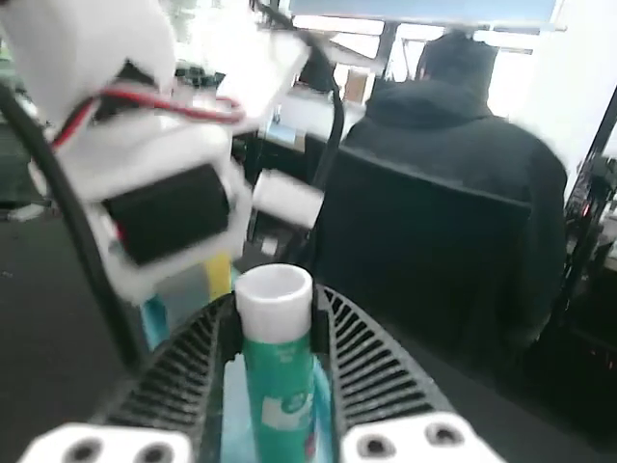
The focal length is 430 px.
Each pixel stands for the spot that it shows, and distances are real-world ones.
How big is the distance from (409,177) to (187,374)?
65.3 centimetres

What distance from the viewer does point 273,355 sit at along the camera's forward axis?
0.124 metres

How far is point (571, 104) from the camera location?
6.038ft

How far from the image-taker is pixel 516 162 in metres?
0.659

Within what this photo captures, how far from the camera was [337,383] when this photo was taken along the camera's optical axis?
0.301 ft

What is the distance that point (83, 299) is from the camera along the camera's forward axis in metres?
0.398

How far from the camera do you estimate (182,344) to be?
4.00 inches

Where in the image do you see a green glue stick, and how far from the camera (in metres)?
[279, 375], 0.127 metres

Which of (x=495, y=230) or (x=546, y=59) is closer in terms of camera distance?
(x=495, y=230)

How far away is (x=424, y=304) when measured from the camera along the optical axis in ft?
2.551

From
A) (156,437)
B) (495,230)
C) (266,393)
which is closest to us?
(156,437)

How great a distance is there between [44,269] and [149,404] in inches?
16.13

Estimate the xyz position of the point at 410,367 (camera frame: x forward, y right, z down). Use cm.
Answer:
(9.4, 2.0, 2.9)

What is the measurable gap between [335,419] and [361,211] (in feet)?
2.327

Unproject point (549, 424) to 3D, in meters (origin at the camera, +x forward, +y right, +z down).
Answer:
(0.397, 0.212, 0.176)

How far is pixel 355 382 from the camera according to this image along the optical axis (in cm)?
9.2

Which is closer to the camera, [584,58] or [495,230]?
[495,230]

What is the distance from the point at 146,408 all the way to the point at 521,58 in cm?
241.2
